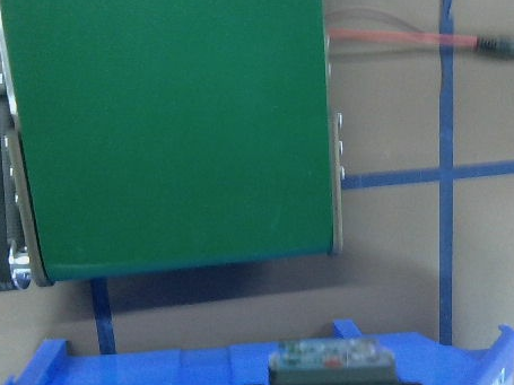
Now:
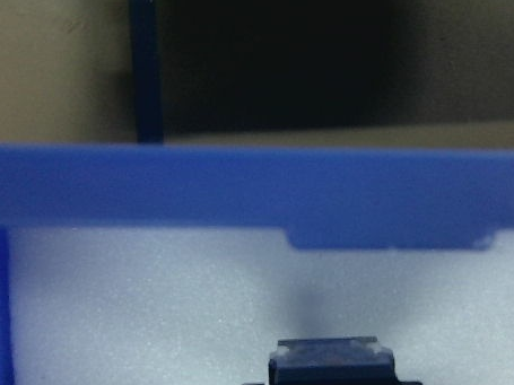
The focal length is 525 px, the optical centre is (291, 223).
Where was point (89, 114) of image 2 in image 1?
[64, 306]
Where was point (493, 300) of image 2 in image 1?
out of view
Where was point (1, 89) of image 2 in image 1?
[5, 295]
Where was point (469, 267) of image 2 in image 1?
hidden
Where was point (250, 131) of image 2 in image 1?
[166, 308]
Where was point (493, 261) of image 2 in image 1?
hidden
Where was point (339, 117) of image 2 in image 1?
[221, 295]
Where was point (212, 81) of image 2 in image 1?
[141, 281]
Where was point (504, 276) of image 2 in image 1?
out of view
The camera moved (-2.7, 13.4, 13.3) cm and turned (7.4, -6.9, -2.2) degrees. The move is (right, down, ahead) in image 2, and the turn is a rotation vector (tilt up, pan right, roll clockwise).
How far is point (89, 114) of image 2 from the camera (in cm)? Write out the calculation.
In image 1: (64, 306)
Lens distortion: small
Corrected for the turn = (64, 306) rotated by (-7.4, 6.9, 2.2) degrees = (126, 365)
Shift in y = 365 - 114 = 251 px
Pixels from centre = 365 - 223 = 142 px
Depth = (focal length · move down - pixels from centre · move ahead) / shift = (525 · 13.4 - 142 · 13.3) / 251 = (7035 - 1888.6) / 251 = 5146.4 / 251 = 20.5 cm
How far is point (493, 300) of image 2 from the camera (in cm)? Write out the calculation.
In image 1: out of view, so can't triangulate
Depth by eye ≈ 19.6 cm
